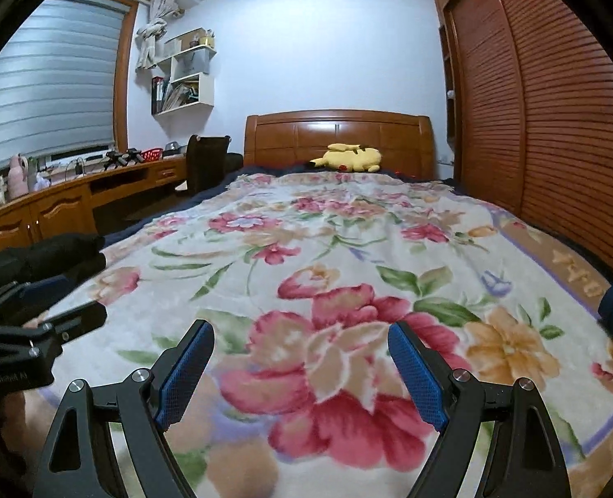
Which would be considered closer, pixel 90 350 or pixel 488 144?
pixel 90 350

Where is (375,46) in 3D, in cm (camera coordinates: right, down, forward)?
(54.3, -155.6, 147.0)

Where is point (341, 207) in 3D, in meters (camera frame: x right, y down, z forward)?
(0.118, -0.140, 0.865)

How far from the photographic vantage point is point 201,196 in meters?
1.172

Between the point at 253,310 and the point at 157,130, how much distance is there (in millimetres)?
2259

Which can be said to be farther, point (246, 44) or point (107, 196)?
point (246, 44)

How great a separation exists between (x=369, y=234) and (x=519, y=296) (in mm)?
368

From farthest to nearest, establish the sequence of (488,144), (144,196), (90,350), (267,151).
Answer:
(267,151), (144,196), (488,144), (90,350)

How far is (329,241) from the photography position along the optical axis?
56.6 cm

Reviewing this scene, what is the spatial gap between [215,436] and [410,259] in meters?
0.424

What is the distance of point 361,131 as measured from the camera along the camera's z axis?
165.1 cm

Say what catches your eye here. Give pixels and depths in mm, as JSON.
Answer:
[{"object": "bed", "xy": [343, 263], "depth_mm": 461}]

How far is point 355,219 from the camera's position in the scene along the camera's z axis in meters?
0.723

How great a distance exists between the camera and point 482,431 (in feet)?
0.441

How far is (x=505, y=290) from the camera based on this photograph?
0.326 meters

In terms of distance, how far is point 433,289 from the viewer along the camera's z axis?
13.91 inches

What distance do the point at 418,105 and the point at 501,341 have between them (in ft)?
6.123

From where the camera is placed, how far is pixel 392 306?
324 millimetres
